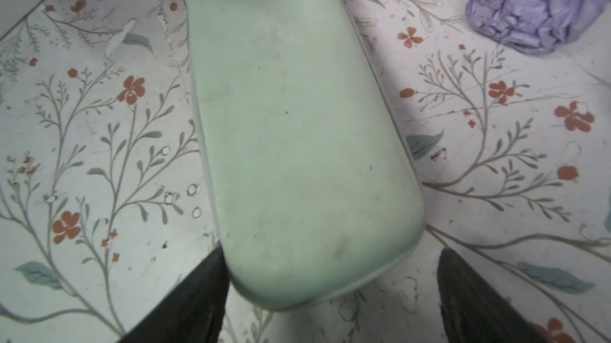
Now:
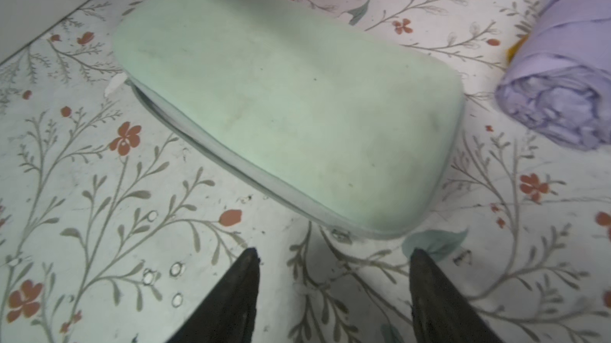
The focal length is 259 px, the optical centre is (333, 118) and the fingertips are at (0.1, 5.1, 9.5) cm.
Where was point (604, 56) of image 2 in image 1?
out of view
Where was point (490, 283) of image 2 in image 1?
[462, 172]
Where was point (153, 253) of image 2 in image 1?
[170, 179]
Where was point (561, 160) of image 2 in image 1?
[526, 67]
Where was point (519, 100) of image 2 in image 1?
[485, 13]
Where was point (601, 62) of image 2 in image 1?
out of view
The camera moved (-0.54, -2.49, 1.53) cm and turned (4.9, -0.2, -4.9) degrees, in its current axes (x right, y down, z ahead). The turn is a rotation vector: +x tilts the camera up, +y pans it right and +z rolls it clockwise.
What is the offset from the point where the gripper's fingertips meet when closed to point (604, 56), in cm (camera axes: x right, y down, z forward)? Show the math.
Match in image 1: out of view, so can't triangulate
Estimated depth ≈ 10.5 cm
Right of the camera ≈ 11.0 cm
Down from the camera ≈ -2.3 cm
Offset = (right, down, depth) - fingertips = (11.0, -2.3, 10.5) - (0.1, 5.1, 9.5) = (10.9, -7.4, 1.0) cm
Between the fingers? no
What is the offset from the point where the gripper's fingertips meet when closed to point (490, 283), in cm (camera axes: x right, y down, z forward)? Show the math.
Match in image 1: (462, 172)
Lens distortion: small
With the camera's turn undone = (462, 172) rotated by (-4.9, 0.2, 4.9) degrees = (460, 207)
Parallax in y = 207 - 283 = -76 px
Pixels from centre = 207 - 118 = 89 px
Depth = (focal length · move down - pixels from centre · move ahead) / parallax = (259 · (-2.49) - 89 · 1.53) / (-76) = (-644.91 - 136.17) / (-76) = -781.08 / (-76) = 10.3 cm
Right of the camera ≈ 6.3 cm
Down from the camera ≈ 6.2 cm
Offset = (right, down, depth) - fingertips = (6.3, 6.2, 10.3) - (0.1, 5.1, 9.5) = (6.2, 1.1, 0.8) cm
Between the fingers? no
